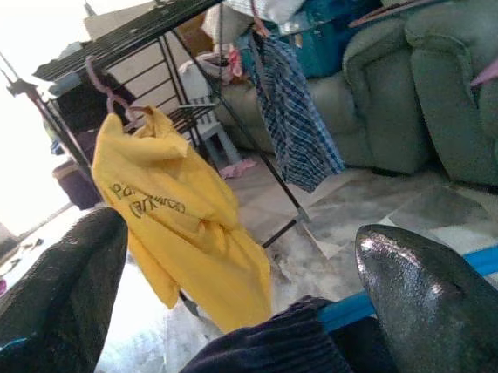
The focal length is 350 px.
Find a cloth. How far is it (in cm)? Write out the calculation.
Pixel: (307, 152)
Edges: (264, 121), (311, 100)
Apparent span = √((311 − 264)² + (121 − 100)²) = 51 px
Real span ≈ 12.1 cm
Depth = focal length × real span ÷ apparent span = 350 × 12.1 ÷ 51 = 83.0 cm
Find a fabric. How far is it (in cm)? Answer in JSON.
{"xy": [280, 368], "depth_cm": 17.3}
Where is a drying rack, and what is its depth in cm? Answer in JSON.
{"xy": [146, 30], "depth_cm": 65.3}
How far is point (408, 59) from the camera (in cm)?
101.1
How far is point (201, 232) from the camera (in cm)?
71.1
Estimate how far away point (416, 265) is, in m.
0.075
